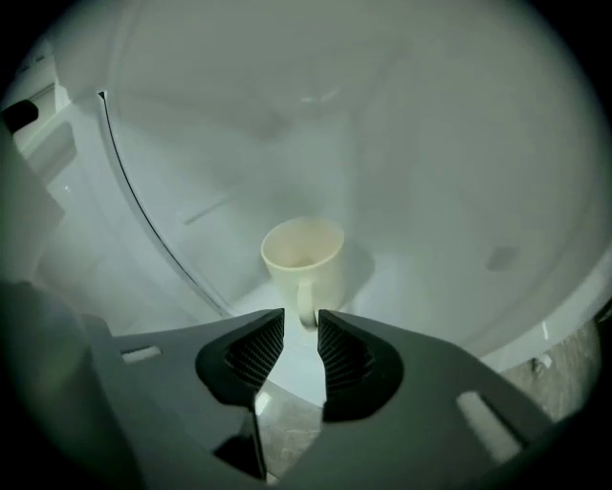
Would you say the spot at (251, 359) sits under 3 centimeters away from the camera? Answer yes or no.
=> No
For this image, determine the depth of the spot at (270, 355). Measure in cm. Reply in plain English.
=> 7.6 centimeters from the camera.
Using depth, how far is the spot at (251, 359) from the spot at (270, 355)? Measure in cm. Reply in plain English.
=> It comes to 2.0 centimeters.
